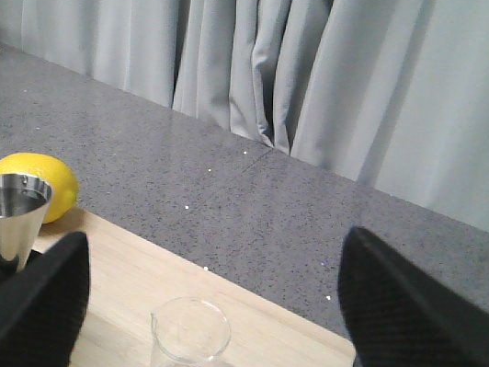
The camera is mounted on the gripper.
The distance from the fingertips to the jigger at (7,205) is 21 cm.
The distance from the camera to the lemon at (46,166) is 41 cm.
The lateral move that lines the hand up with the lemon at (46,166) is 15 cm to the left.
